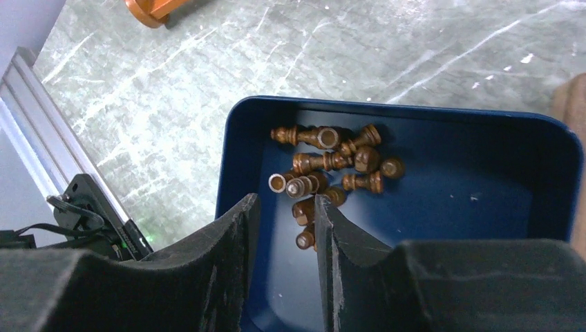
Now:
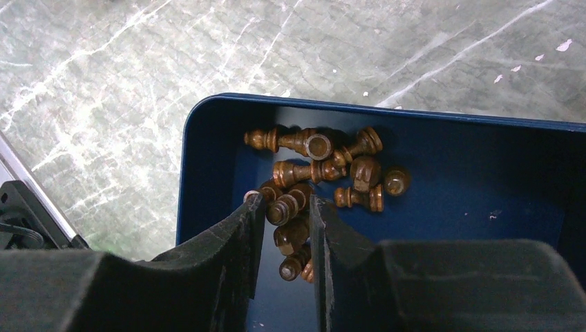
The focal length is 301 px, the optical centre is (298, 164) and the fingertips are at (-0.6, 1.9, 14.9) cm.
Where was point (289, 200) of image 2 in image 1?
[305, 180]
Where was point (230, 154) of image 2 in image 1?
[259, 150]
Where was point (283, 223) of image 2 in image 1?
[300, 198]
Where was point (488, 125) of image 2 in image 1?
[470, 117]
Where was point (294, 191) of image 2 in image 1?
[309, 176]
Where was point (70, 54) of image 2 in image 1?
[135, 72]
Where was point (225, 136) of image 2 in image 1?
[255, 135]
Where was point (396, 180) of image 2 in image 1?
[389, 164]
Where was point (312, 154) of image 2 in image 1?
[323, 144]
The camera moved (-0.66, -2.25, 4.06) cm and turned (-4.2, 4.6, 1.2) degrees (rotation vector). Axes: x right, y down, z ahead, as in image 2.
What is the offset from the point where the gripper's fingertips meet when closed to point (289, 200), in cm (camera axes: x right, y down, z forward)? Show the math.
Match in image 1: (305, 180)
Lens distortion: small
Corrected for the turn = (305, 180) rotated by (4.2, -4.6, -1.2) degrees = (281, 158)
Parallax in y = 158 - 200 = -42 px
Pixels from centre = 158 - 164 = -6 px
Depth = (focal length * move down - pixels from centre * move ahead) / parallax = (301 * (-2.25) - (-6) * 4.06) / (-42) = (-677.25 - (-24.36)) / (-42) = -652.89 / (-42) = 15.5 cm
Right of the camera = (x - centre x) * depth / focal length = (289 - 298) * 15.5 / 301 = -0.5 cm
Down from the camera = (y - centre y) * depth / focal length = (200 - 164) * 15.5 / 301 = 1.9 cm
Offset = (right, down, depth) - fingertips = (-0.5, 1.9, 15.5) - (-0.6, 1.9, 14.9) = (0.1, 0.0, 0.6) cm
If I closed now, would that point be between the fingertips? yes
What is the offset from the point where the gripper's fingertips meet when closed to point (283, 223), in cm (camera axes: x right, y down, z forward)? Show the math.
Match in image 1: (300, 198)
Lens distortion: small
Corrected for the turn = (300, 198) rotated by (4.2, -4.6, -1.2) degrees = (276, 176)
Parallax in y = 176 - 223 = -47 px
Pixels from centre = 176 - 164 = 12 px
Depth = (focal length * move down - pixels from centre * move ahead) / parallax = (301 * (-2.25) - 12 * 4.06) / (-47) = (-677.25 - 48.72) / (-47) = -725.97 / (-47) = 15.4 cm
Right of the camera = (x - centre x) * depth / focal length = (283 - 298) * 15.4 / 301 = -0.8 cm
Down from the camera = (y - centre y) * depth / focal length = (223 - 164) * 15.4 / 301 = 3.0 cm
Offset = (right, down, depth) - fingertips = (-0.8, 3.0, 15.4) - (-0.6, 1.9, 14.9) = (-0.2, 1.1, 0.5) cm
If I closed now, would that point be between the fingertips? maybe
